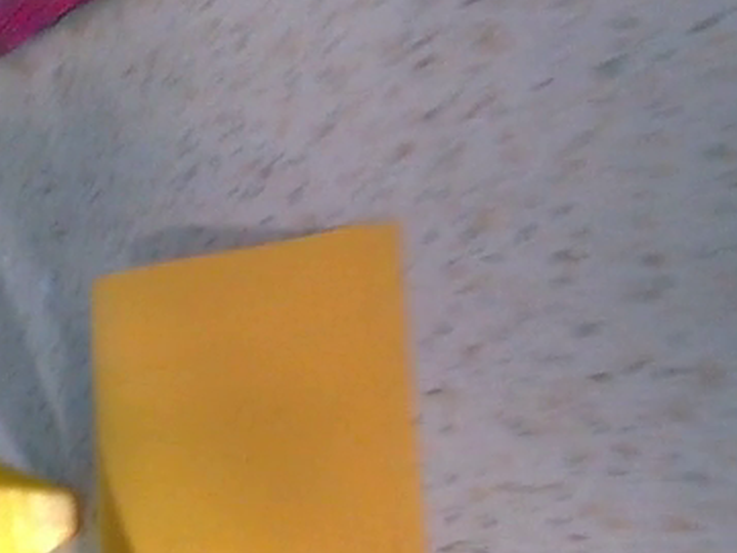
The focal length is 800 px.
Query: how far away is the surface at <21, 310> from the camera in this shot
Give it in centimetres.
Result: About 27 cm.
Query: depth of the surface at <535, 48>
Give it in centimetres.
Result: About 15 cm.
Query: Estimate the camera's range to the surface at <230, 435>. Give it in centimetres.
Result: About 19 cm.
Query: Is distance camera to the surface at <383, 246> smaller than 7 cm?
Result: No.
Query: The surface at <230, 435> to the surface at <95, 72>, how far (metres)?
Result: About 0.13 m.
